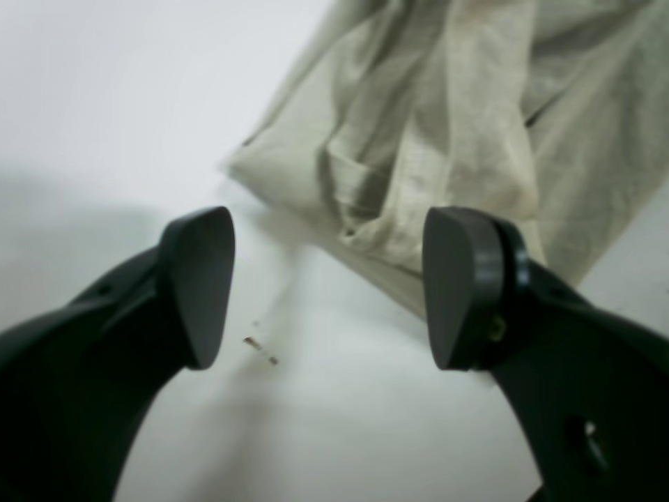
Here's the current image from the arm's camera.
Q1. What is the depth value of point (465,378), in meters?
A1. roughly 0.213 m

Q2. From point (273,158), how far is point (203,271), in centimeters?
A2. roughly 11.1 cm

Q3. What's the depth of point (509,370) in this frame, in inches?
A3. roughly 3.3 in

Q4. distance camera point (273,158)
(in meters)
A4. roughly 0.192 m

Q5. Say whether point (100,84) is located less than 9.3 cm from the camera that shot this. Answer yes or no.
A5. no

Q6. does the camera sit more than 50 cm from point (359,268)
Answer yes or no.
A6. no

